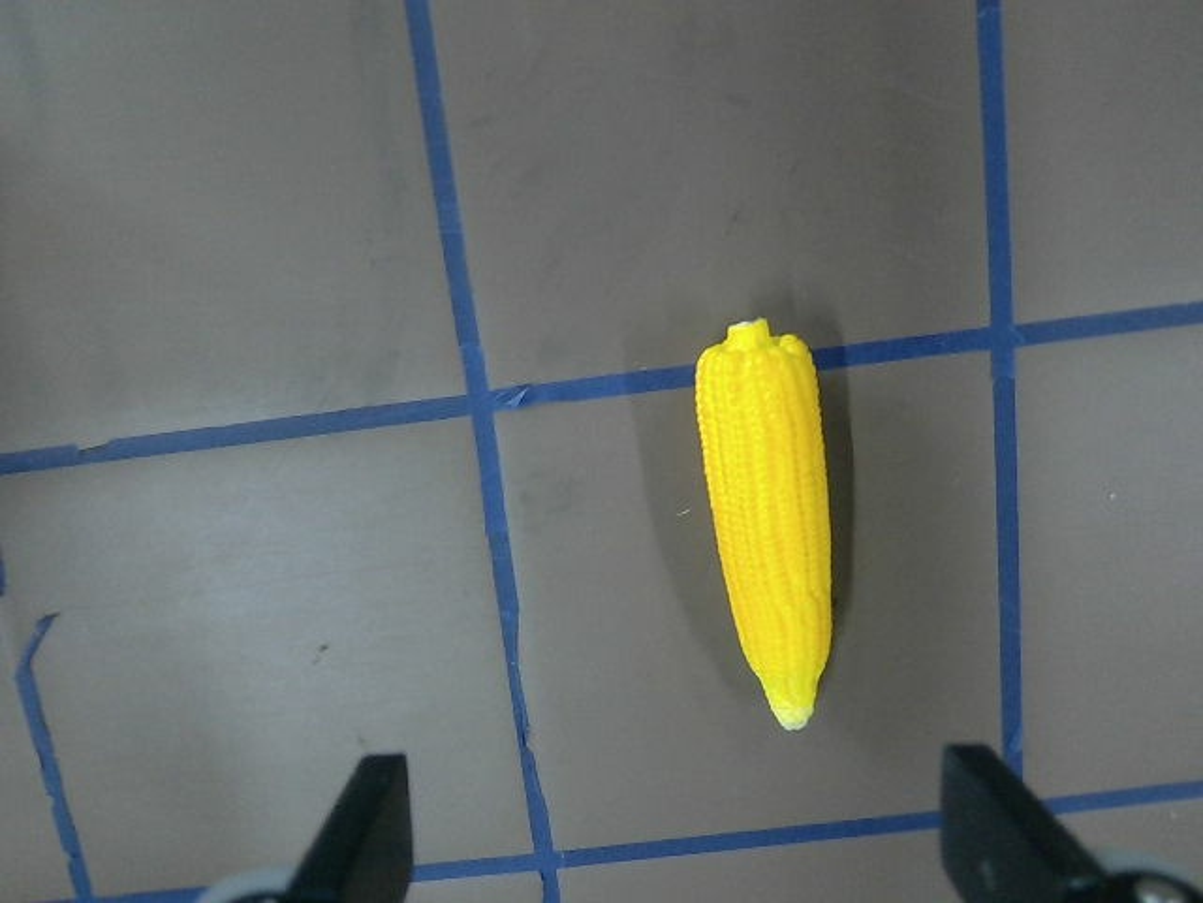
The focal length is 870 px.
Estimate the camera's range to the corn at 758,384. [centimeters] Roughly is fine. Approx. 35 centimeters
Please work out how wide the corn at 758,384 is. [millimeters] Approx. 48 millimeters
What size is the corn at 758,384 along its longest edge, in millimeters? Approx. 186 millimeters
